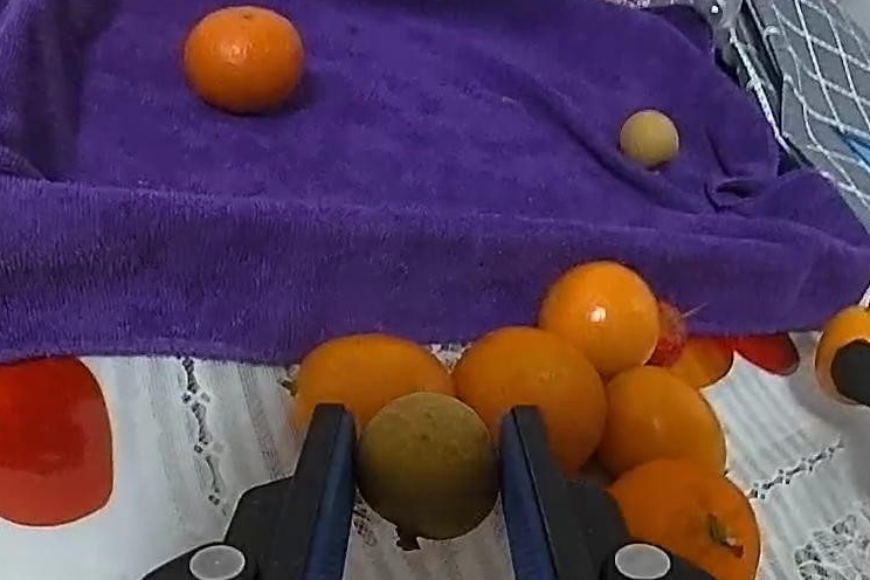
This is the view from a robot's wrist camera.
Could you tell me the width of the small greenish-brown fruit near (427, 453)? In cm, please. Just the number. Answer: 2.3
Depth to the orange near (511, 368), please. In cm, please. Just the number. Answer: 16.3
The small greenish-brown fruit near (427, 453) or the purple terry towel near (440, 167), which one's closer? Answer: small greenish-brown fruit
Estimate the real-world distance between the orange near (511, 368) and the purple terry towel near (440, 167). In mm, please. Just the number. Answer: 112
